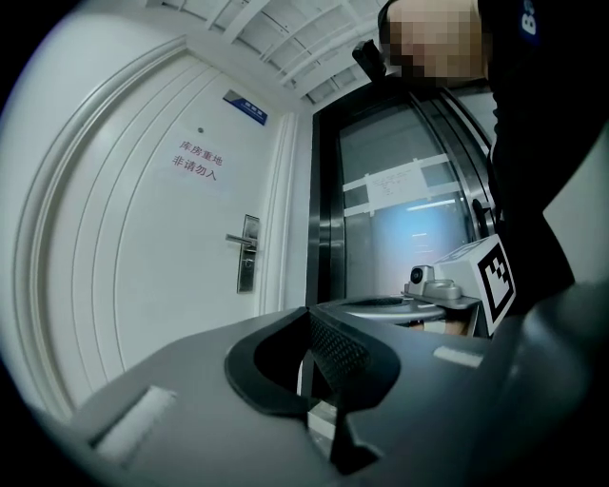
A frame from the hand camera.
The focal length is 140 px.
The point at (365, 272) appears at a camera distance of 0.728 m.
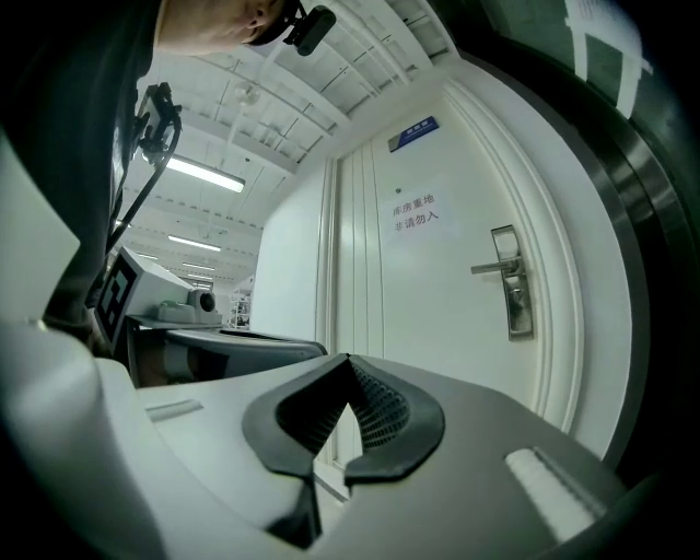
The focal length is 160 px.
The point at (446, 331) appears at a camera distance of 0.475 m.
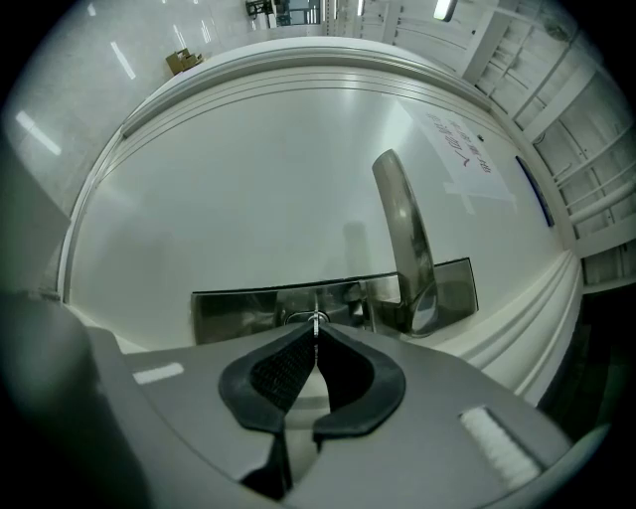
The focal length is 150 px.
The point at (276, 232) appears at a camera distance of 0.149 m.
